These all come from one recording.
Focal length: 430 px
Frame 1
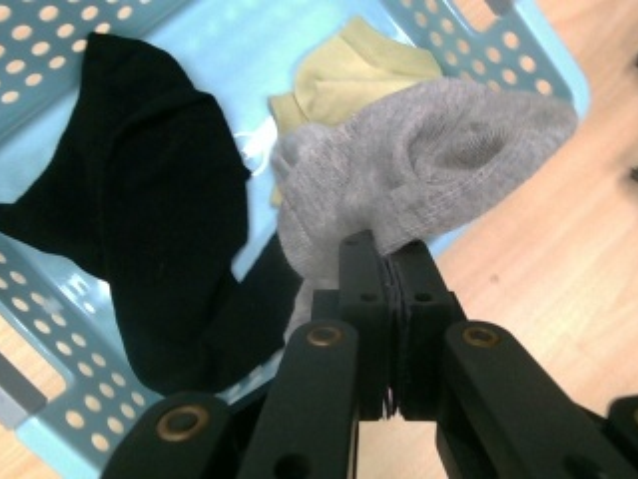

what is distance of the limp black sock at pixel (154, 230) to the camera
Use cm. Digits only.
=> 24.7
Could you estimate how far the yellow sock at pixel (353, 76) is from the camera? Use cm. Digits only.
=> 26.7
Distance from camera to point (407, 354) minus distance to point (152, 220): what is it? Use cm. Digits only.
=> -16.5
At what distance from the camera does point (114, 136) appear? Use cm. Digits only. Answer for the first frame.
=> 23.3
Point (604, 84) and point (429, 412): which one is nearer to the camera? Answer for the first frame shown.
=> point (429, 412)
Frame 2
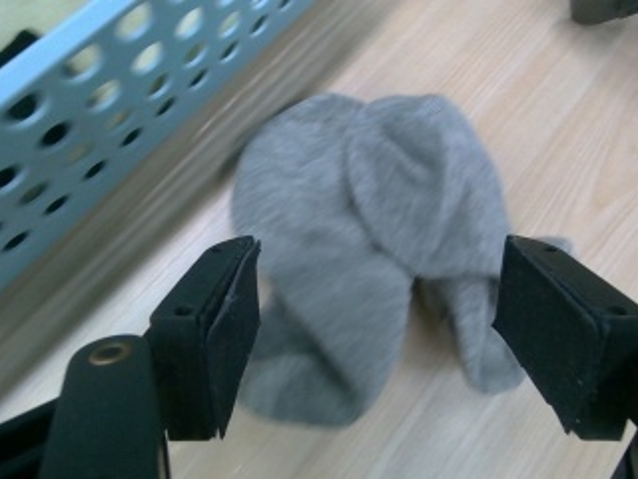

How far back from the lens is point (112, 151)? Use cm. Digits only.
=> 13.6
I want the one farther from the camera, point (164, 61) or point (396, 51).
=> point (396, 51)
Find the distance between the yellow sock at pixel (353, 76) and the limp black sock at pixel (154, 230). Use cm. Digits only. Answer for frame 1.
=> 15.0
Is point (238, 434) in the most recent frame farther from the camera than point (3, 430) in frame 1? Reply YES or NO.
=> NO
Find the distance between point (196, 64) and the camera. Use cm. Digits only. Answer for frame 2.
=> 13.9
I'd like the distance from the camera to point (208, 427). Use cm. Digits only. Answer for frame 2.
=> 7.3
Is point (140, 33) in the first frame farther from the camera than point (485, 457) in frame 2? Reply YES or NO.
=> YES
